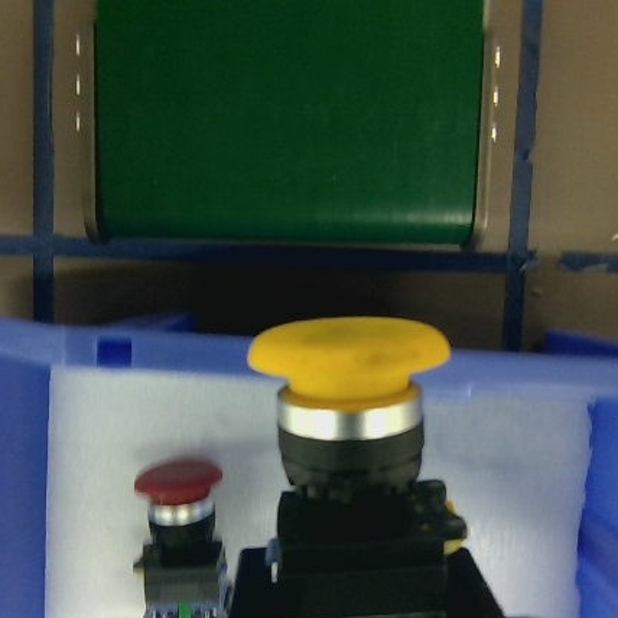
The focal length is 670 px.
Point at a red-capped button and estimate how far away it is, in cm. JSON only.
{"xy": [179, 480], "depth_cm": 28.9}
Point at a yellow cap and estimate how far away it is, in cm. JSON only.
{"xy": [334, 360], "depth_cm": 14.2}
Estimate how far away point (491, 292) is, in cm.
34.3
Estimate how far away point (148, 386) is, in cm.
31.3
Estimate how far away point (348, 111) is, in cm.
26.3
